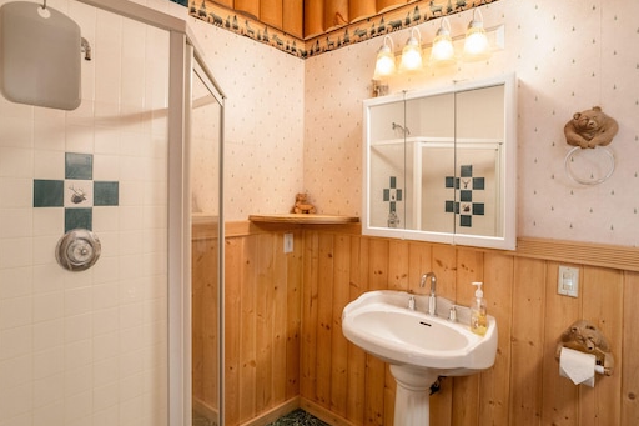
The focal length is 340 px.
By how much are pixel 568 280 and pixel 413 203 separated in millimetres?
674

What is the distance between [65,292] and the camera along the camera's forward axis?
3.74ft

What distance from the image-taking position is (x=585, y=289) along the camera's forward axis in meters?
1.39

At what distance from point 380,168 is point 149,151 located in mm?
1147

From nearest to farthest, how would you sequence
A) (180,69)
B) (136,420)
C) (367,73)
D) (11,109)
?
(180,69), (11,109), (136,420), (367,73)

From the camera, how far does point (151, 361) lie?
139cm

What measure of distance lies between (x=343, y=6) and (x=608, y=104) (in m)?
1.40

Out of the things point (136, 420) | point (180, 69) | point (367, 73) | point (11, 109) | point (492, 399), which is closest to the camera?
point (180, 69)

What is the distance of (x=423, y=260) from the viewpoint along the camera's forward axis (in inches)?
69.7

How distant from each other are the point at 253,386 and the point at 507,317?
4.58ft

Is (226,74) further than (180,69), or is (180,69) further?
(226,74)

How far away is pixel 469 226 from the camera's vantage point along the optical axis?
1.57 meters

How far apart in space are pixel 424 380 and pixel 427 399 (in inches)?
4.7

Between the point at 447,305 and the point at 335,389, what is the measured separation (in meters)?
0.93

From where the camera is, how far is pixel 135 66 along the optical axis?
1.28 m

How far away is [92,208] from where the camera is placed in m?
1.19

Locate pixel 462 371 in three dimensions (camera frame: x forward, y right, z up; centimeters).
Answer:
(133, 53, -59)

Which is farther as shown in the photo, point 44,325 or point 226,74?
point 226,74

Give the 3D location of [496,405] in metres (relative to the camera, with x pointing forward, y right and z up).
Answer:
(1.58, 0.77, -0.84)

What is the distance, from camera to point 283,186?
2.14 meters

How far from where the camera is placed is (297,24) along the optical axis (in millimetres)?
2116

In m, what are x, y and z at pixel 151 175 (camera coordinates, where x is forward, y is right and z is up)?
(1.35, -0.70, 0.16)
